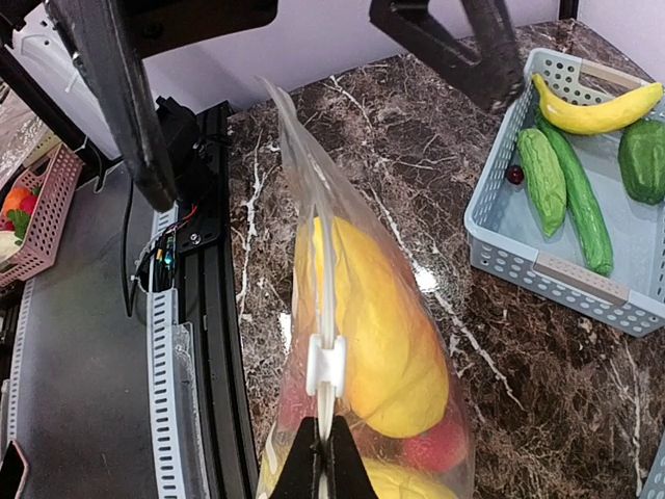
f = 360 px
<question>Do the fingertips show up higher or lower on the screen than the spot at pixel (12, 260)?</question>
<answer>The fingertips are lower in the shot.</answer>
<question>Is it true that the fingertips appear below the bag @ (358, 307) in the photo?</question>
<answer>Yes.</answer>
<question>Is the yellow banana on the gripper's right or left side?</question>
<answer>For the yellow banana, it's right.</answer>
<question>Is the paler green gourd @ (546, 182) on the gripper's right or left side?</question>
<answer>For the paler green gourd @ (546, 182), it's right.</answer>
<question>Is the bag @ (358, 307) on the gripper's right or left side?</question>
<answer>For the bag, it's right.</answer>
